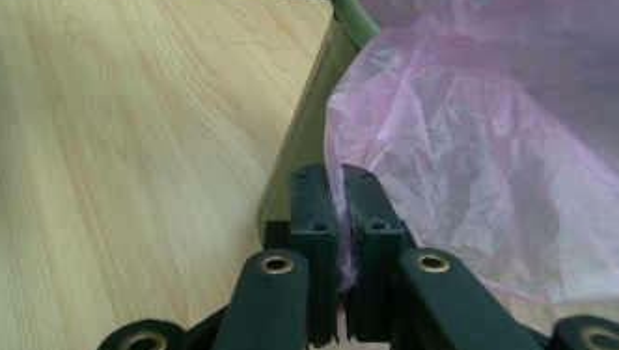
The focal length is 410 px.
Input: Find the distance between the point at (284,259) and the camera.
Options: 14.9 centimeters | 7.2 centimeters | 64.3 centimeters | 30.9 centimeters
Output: 7.2 centimeters
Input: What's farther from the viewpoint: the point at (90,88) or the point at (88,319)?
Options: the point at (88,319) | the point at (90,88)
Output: the point at (90,88)
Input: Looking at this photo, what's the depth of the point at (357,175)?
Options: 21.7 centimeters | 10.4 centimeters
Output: 10.4 centimeters
